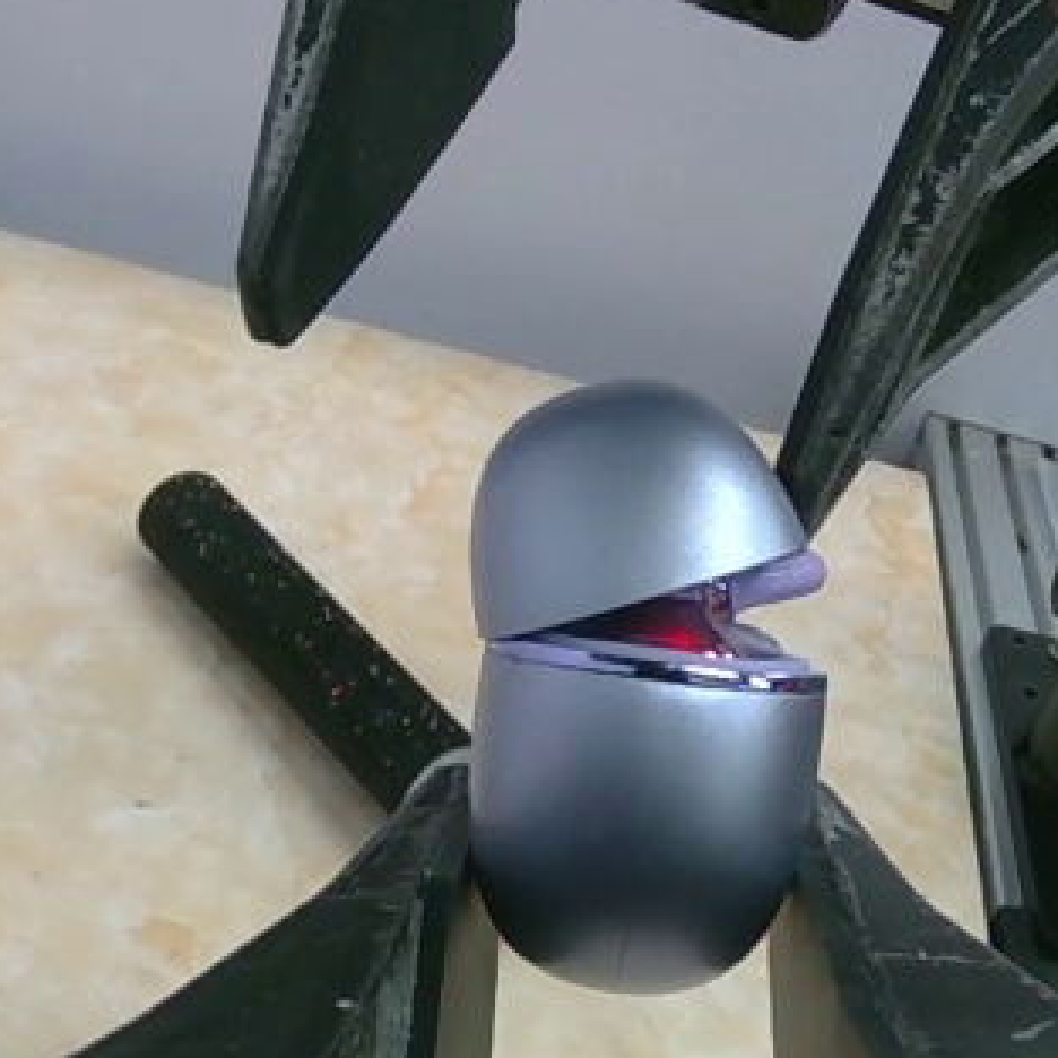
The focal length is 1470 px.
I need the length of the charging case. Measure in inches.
1.9 inches
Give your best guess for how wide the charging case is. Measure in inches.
1.0 inches
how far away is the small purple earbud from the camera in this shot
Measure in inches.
4.6 inches
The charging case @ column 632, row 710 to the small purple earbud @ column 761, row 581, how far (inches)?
0.7 inches
